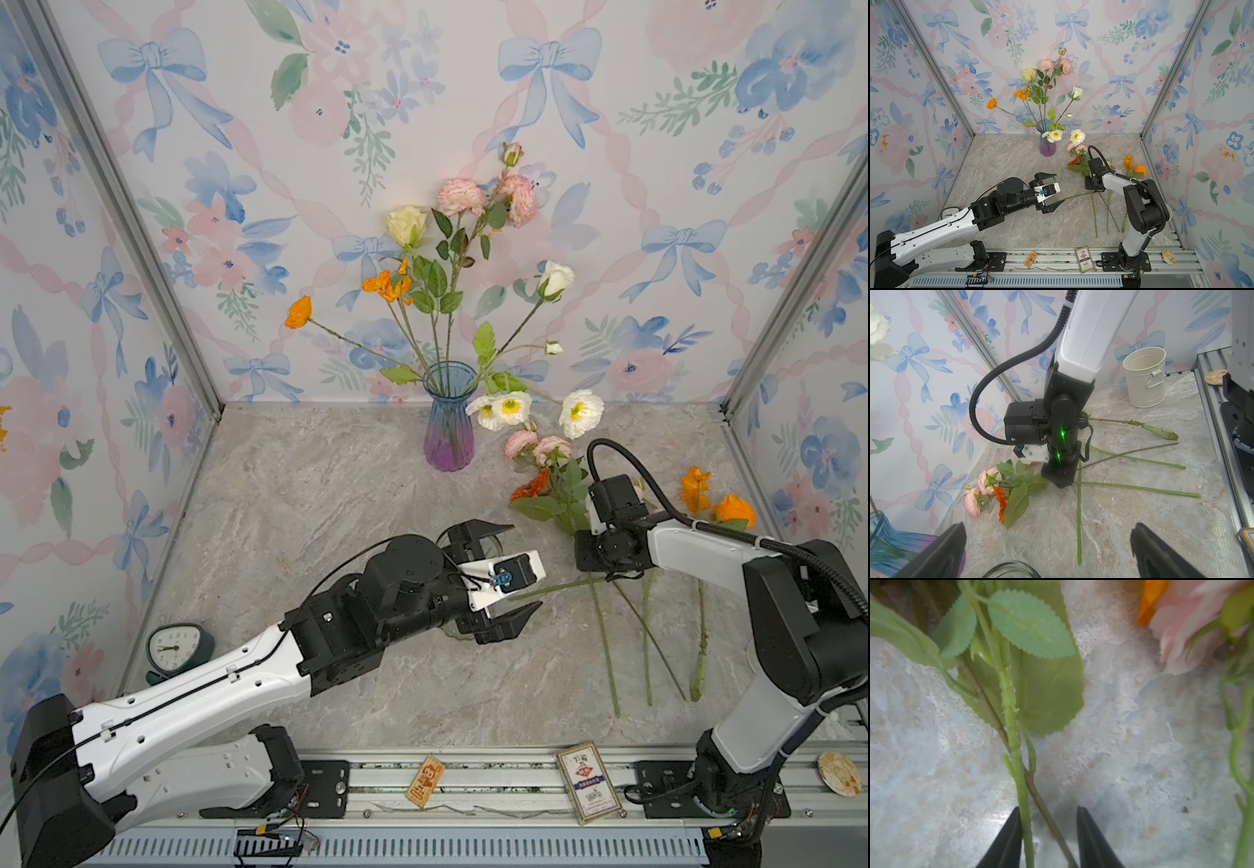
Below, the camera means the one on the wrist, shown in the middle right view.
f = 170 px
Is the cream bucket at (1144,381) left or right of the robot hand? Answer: right
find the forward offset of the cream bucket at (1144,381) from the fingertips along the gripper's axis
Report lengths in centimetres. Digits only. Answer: 37.2
